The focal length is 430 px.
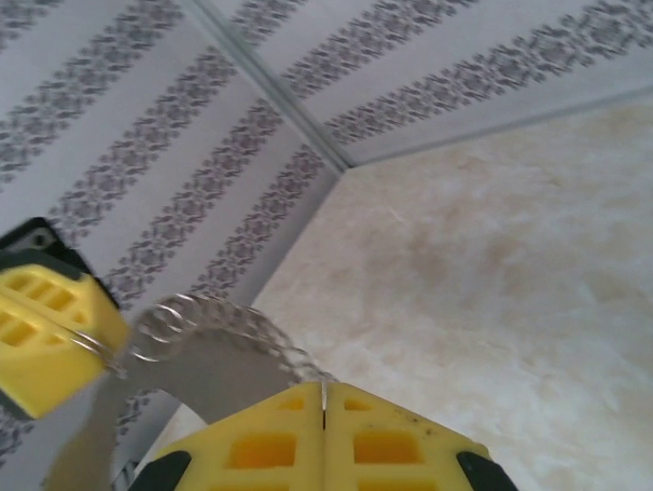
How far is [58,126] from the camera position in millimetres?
692

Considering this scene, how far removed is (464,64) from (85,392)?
802 millimetres

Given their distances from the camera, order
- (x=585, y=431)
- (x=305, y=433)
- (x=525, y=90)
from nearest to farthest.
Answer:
1. (x=305, y=433)
2. (x=585, y=431)
3. (x=525, y=90)

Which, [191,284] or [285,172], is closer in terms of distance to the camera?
[191,284]

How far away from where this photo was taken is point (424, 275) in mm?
525

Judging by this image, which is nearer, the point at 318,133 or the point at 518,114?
the point at 518,114

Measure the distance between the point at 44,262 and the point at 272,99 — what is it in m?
0.772

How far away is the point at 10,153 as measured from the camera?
0.657 metres

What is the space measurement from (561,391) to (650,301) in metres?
0.095

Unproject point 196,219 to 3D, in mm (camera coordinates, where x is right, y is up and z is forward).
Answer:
(-251, 50, 817)

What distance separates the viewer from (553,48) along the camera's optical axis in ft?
1.685

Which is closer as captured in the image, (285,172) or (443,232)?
(443,232)

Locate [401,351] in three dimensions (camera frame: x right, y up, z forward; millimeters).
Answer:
(82, -116, 468)

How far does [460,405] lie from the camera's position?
37.4cm

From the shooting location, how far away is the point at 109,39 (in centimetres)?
72.9

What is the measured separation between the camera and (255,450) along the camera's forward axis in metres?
0.072

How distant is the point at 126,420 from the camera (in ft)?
2.466

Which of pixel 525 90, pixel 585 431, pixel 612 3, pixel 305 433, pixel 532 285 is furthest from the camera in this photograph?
pixel 525 90

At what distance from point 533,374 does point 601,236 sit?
0.146 metres

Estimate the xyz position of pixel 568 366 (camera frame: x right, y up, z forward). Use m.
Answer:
(0.190, -0.095, 0.332)

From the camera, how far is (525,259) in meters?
0.431

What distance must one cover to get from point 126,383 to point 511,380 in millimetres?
309

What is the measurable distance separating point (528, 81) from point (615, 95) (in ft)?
0.344
